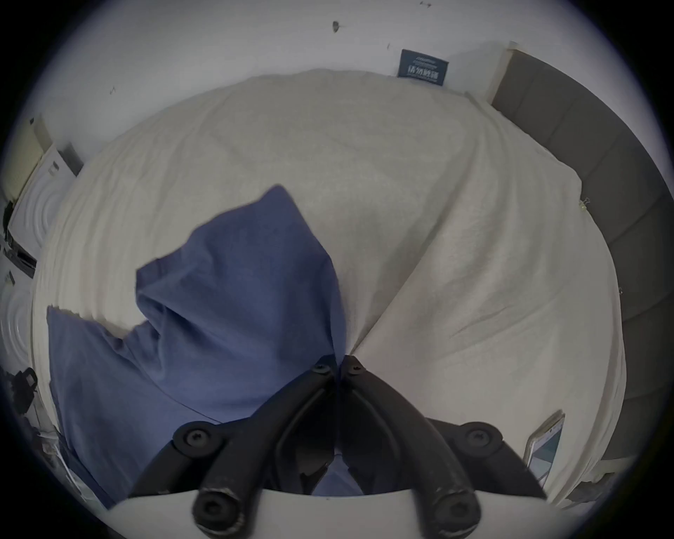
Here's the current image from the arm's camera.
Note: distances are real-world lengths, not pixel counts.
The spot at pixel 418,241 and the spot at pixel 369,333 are 8 centimeters apart.
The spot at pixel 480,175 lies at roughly 19 centimeters from the camera.
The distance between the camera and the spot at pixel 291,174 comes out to 18 centimeters.
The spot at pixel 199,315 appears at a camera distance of 14 centimeters.
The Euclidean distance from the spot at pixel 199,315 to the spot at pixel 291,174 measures 16 centimeters.
